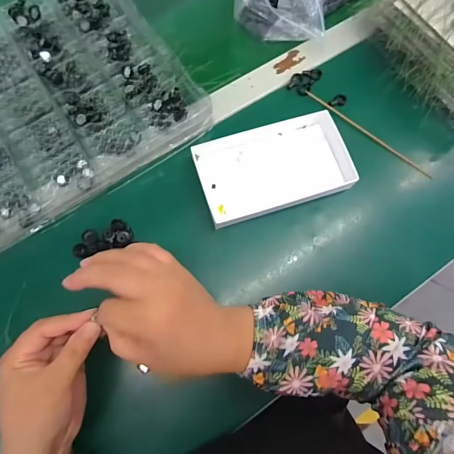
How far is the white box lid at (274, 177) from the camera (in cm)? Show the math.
Edge pixels: (202, 188), (345, 145)
Physical span: about 18.1 cm
Span in pixels = sqrt((345 - 202)^2 + (188 - 145)^2) = 149 px
Focal length: about 320 px
Distance = focal length * physical span / span in pixels = 320 * 18.1 / 149 = 38.9 cm
